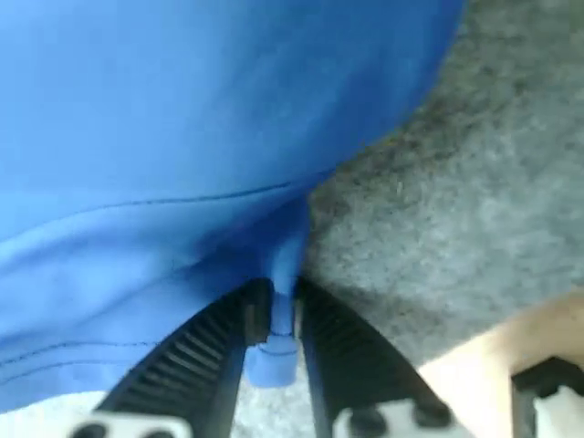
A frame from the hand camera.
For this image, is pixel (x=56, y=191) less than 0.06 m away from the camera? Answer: nope
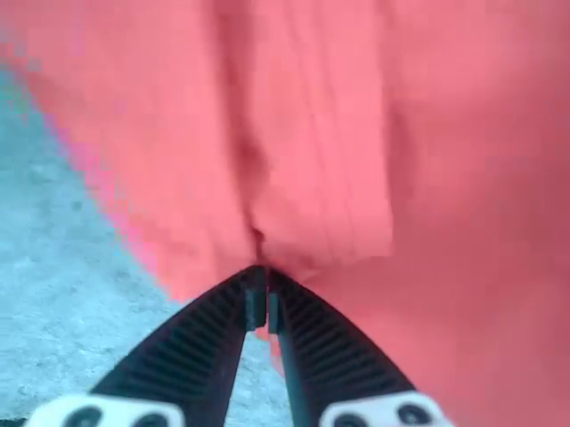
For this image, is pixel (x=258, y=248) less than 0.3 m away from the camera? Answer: yep
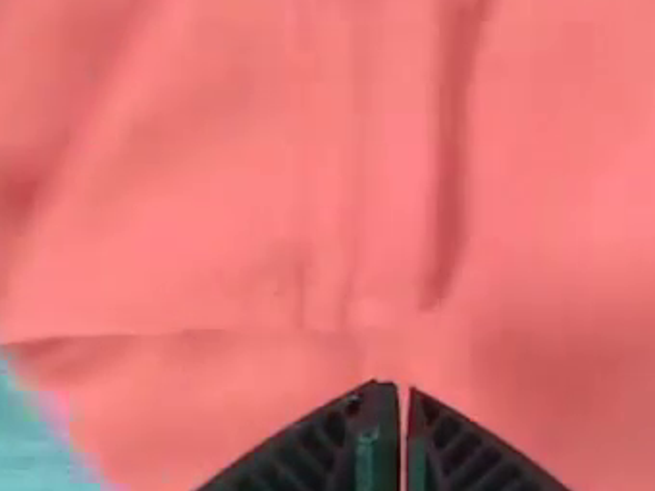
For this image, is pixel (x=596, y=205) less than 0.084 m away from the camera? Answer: nope
